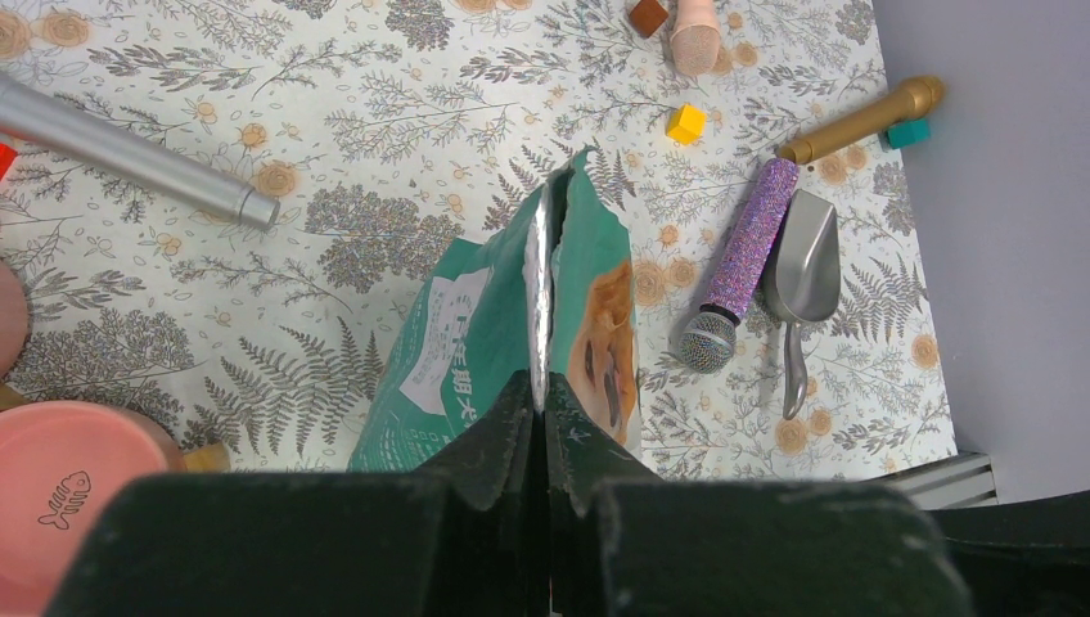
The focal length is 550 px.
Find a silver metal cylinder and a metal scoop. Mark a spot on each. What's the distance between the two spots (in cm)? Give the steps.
Silver metal cylinder: pixel (39, 121), depth ≈ 36.6 cm
Metal scoop: pixel (804, 260), depth ≈ 56.0 cm
Offset across the image ≈ 60.6 cm
Depth offset = 56.0 - 36.6 = 19.4 cm
Distance = √(offset across the image² + depth offset²) = √(60.6² + 19.4²) = 63.6 cm
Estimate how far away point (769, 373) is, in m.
0.565
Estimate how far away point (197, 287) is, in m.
0.413
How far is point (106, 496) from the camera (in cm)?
35.9
